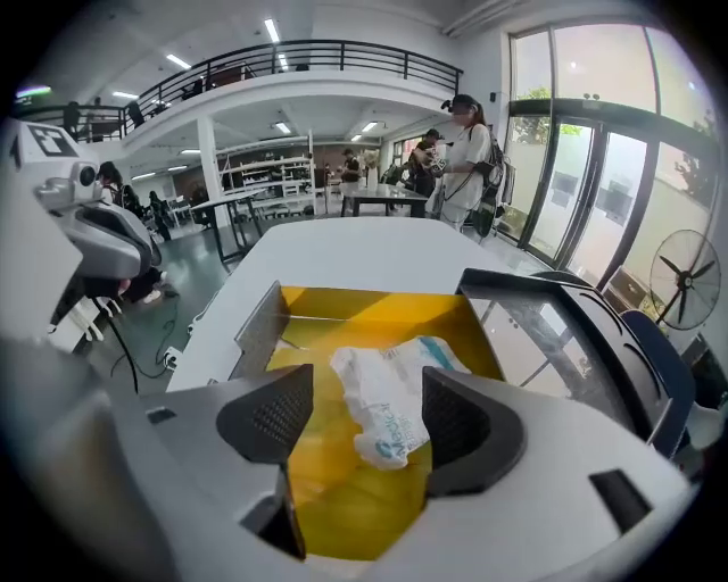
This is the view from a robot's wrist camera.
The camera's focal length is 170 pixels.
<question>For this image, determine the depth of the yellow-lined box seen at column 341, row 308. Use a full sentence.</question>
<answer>The range from the camera to the yellow-lined box seen at column 341, row 308 is 7 in.</answer>
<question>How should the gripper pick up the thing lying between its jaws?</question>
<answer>Close the jaws gently around the crumpled white wrapper and lift it straight up, since it looks light and soft.</answer>
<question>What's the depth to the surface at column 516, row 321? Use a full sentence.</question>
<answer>The depth of the surface at column 516, row 321 is 5 in.</answer>
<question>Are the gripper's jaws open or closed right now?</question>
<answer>The gripper's jaws are open, with a gap between them.</answer>
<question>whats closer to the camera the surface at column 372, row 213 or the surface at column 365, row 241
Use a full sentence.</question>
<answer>Of the surface at column 365, row 241 and the surface at column 372, row 213, the one nearer the lens is the surface at column 365, row 241.</answer>
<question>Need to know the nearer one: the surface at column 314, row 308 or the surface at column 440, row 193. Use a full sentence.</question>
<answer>Of the surface at column 314, row 308 and the surface at column 440, row 193, the camera is closer to the surface at column 314, row 308.</answer>
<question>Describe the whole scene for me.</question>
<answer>A gripper is held over a white table in a large, bright room with an upper balcony and tall glass doors. Several people are standing or sitting in the background among tables and shelving. A standing fan is on the right, and part of a white robot or machine is on the left.</answer>
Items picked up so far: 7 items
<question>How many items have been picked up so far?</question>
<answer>7 items</answer>
